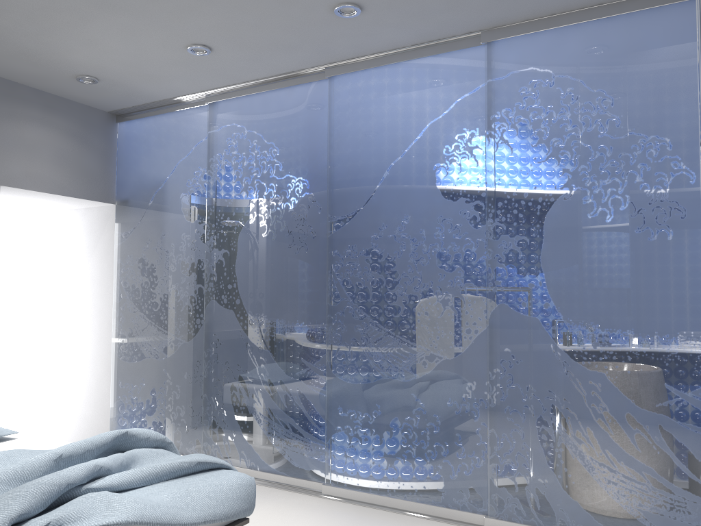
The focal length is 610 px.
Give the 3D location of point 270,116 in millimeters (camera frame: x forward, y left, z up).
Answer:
(4206, 557, 1017)

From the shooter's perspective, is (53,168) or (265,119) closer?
(265,119)

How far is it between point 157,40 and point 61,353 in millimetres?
3033

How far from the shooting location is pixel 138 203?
191 inches

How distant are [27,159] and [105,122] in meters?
0.80

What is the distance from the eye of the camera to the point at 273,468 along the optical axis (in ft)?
13.3

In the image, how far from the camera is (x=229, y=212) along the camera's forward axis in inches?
171

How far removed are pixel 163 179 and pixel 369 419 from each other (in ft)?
8.15

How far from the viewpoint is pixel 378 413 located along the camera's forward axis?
3.65 m

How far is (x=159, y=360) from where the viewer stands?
4658 mm

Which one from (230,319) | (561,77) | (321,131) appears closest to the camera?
(561,77)

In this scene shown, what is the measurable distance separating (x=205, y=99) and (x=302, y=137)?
0.99m

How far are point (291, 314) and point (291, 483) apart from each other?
3.59ft

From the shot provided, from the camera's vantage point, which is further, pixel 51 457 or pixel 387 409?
pixel 387 409

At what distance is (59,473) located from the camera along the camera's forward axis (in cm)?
227

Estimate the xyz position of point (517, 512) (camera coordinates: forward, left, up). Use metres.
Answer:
(3.19, -0.88, -1.31)

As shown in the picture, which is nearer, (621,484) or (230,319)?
(621,484)

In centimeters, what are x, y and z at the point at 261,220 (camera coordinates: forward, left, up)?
(420, 61, 30)

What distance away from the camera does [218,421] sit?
430 centimetres

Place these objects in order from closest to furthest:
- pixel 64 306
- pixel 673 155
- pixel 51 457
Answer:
pixel 51 457 < pixel 673 155 < pixel 64 306

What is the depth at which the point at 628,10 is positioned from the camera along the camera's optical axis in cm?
303

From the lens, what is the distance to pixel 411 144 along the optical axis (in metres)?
3.63

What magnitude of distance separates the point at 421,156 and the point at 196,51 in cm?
152
